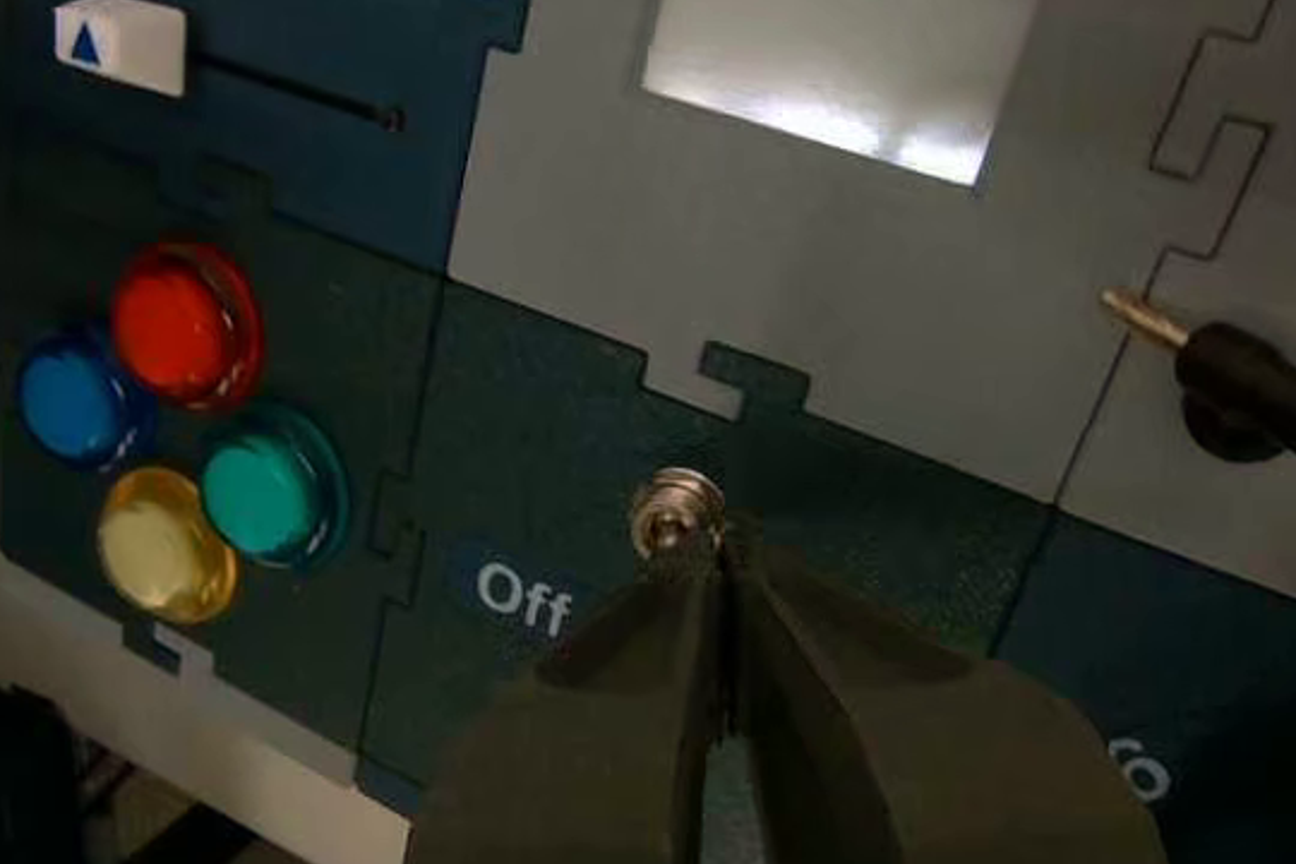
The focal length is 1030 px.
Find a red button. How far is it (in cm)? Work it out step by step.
Position in the image: (190, 330)
Edge pixels: (188, 246), (188, 406)
Apparent span = 406 - 246 = 160 px
Actual span ≈ 2.9 cm
Depth = focal length * actual span / apparent span = 1030 * 2.9 / 160 = 18.7 cm
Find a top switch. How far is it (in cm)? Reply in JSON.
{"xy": [118, 37], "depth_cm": 16.3}
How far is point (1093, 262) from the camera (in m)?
0.132
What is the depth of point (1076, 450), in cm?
13.8
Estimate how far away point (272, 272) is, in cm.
18.1
